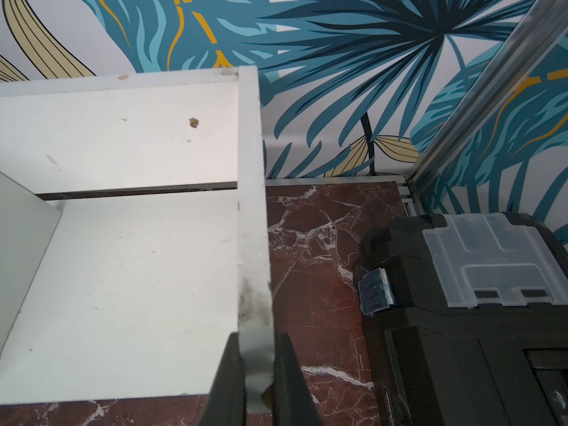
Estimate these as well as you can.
the long black toolbox at (479, 332) left/right of gripper: right
the long black toolbox at (479, 332) range from camera (m): 0.228
